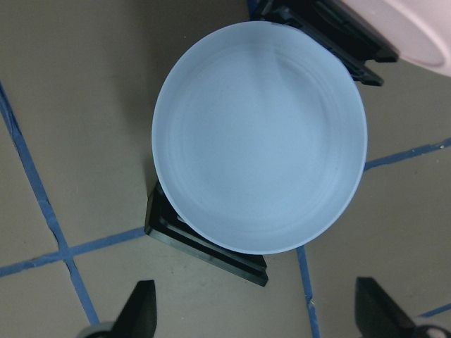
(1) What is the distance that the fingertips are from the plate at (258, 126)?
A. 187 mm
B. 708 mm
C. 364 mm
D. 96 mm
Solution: A. 187 mm
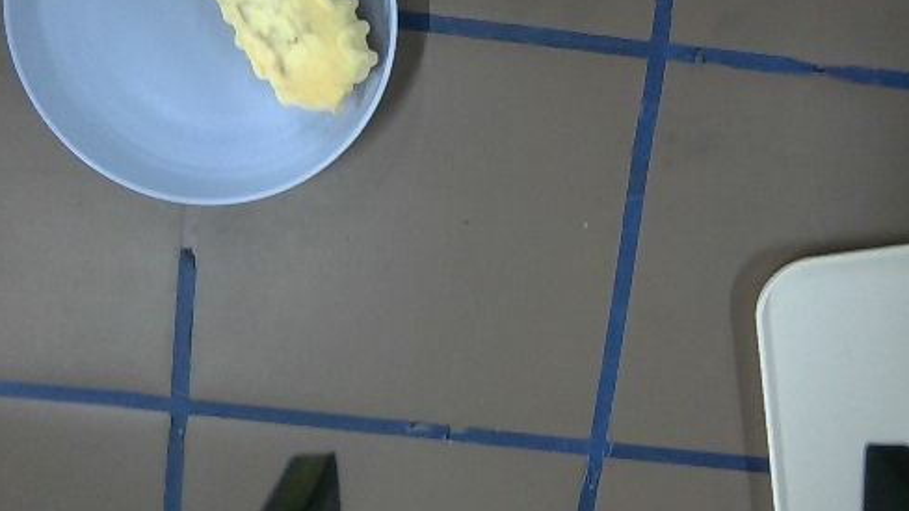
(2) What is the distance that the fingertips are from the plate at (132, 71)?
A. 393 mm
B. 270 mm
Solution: A. 393 mm
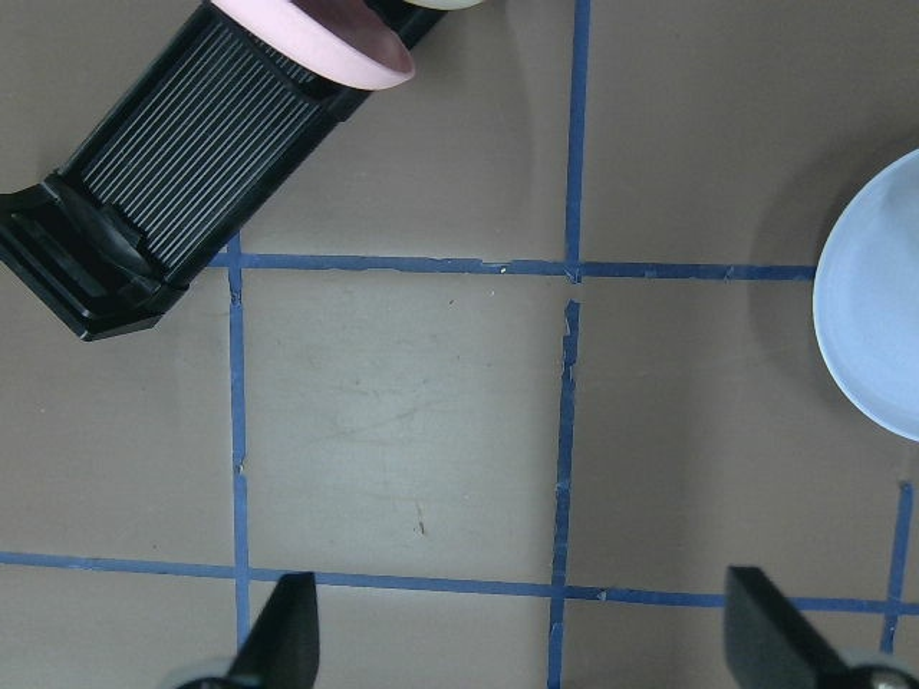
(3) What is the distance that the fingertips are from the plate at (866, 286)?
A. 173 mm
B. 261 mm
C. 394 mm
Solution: C. 394 mm
